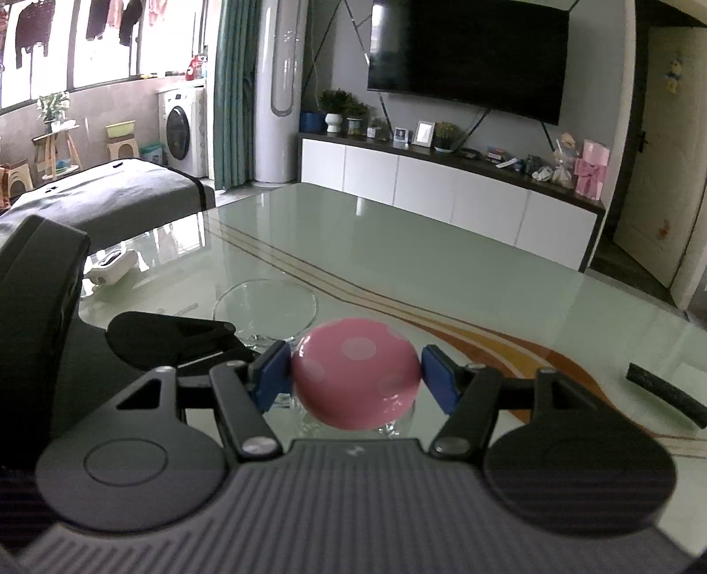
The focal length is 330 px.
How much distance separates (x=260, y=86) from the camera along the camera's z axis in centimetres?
208.3

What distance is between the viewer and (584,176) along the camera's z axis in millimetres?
1398

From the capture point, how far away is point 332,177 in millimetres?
2142

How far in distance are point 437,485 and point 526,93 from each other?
2.025 meters

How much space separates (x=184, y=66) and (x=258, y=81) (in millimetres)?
1227

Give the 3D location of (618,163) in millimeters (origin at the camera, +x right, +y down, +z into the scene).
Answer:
(1424, -653, 1309)

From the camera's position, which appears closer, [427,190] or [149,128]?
[427,190]

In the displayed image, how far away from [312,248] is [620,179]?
2.105 meters

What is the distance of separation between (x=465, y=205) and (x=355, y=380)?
1.754 metres

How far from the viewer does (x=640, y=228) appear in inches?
63.99

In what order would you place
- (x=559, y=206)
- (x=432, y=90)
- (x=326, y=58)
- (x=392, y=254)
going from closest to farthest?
(x=392, y=254)
(x=559, y=206)
(x=432, y=90)
(x=326, y=58)

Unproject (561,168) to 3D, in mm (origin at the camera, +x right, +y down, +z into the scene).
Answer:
(1117, -631, 1503)

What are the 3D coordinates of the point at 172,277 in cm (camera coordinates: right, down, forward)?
(-27.8, -0.7, 44.1)

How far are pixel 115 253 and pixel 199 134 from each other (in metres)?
2.409

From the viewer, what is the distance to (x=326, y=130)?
7.426ft

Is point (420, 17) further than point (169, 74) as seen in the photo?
No

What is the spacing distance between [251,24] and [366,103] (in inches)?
46.20

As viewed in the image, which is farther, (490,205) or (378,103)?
(378,103)

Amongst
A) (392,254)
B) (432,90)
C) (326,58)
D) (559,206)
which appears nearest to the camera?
(392,254)

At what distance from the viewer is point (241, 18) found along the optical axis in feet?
5.965

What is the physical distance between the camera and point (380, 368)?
12.9cm

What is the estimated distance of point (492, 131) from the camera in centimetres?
174.3

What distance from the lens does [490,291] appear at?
48.1cm
